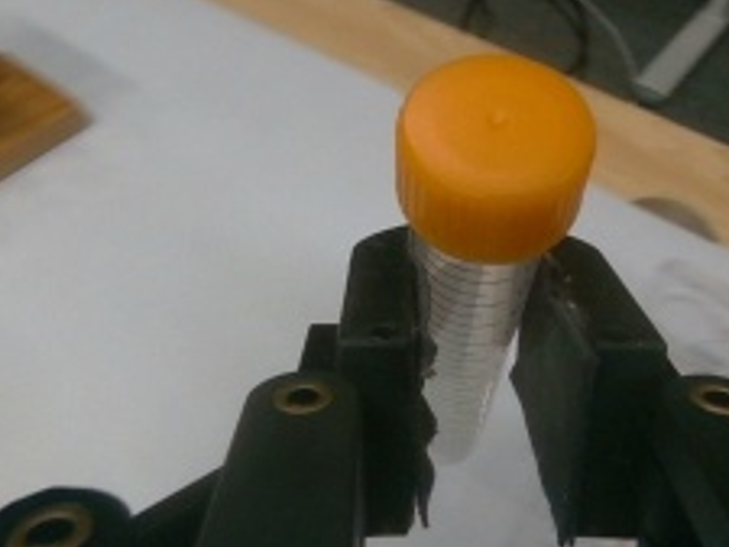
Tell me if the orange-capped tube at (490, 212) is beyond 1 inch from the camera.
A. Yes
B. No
A.

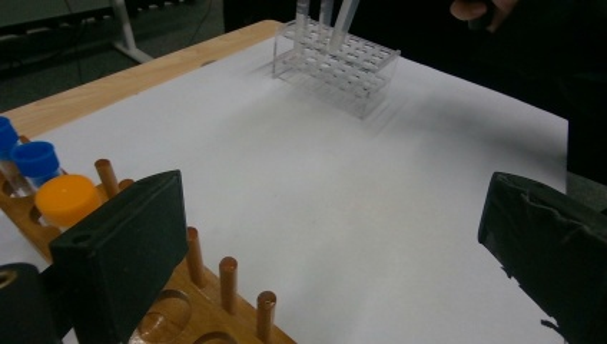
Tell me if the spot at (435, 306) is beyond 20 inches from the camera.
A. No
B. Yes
A.

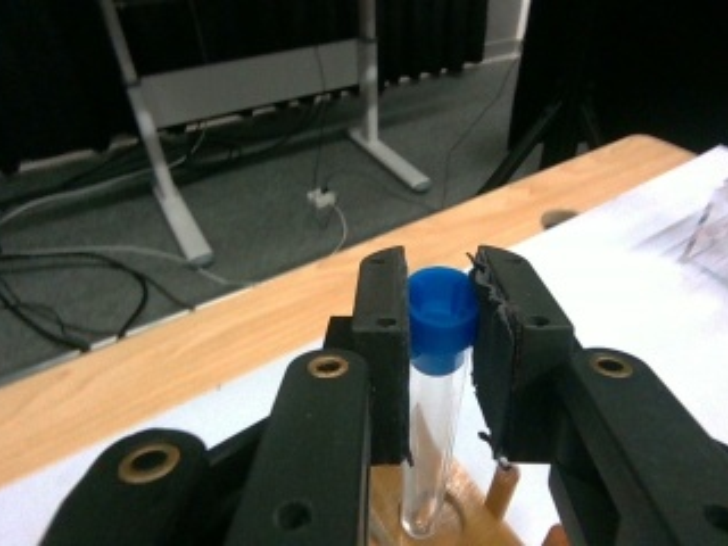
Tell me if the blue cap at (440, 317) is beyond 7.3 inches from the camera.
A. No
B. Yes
A.

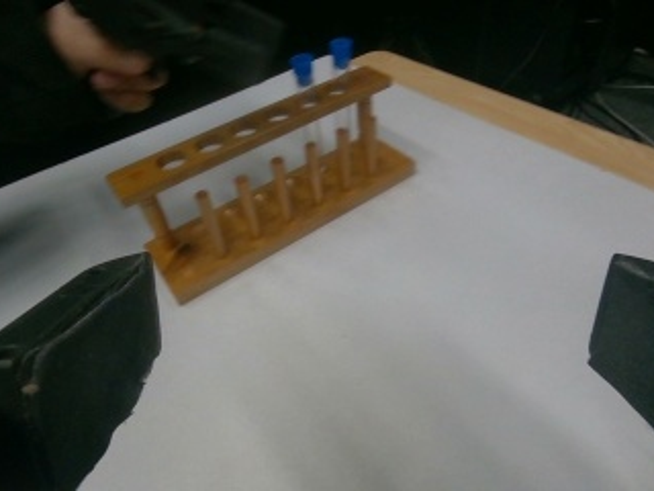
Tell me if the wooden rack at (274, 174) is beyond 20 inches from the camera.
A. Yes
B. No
B.

